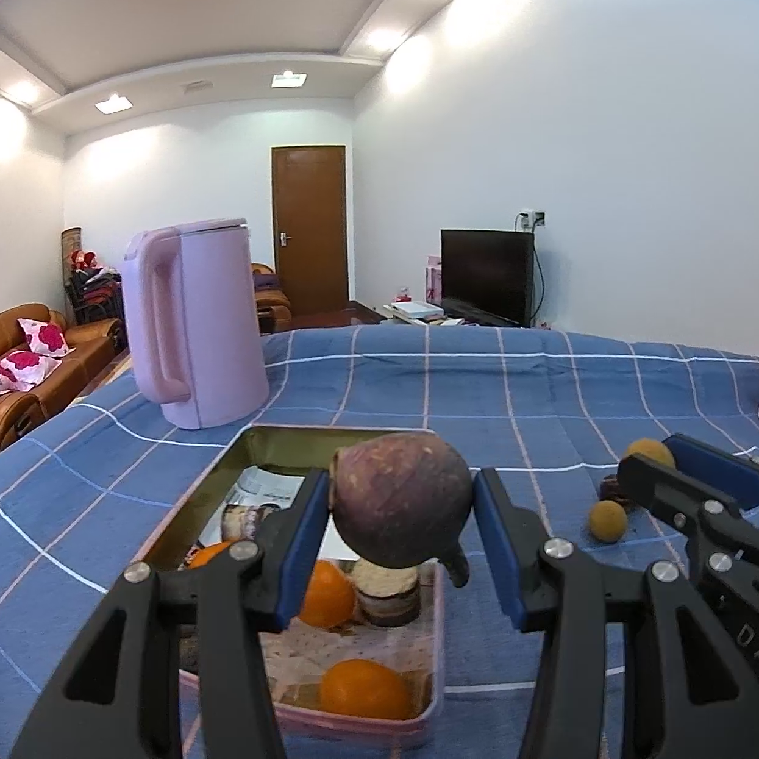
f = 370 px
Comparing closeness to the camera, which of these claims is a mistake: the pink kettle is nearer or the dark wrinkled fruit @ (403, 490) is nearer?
the pink kettle is nearer

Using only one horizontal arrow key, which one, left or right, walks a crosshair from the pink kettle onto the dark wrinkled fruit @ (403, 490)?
right

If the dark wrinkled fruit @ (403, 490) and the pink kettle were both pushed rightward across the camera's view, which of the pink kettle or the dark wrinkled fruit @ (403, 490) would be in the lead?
the dark wrinkled fruit

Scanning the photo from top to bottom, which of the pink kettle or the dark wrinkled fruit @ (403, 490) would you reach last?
the dark wrinkled fruit

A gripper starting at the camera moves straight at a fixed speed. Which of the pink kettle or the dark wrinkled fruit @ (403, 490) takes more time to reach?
the pink kettle

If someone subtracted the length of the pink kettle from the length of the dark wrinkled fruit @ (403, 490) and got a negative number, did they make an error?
no

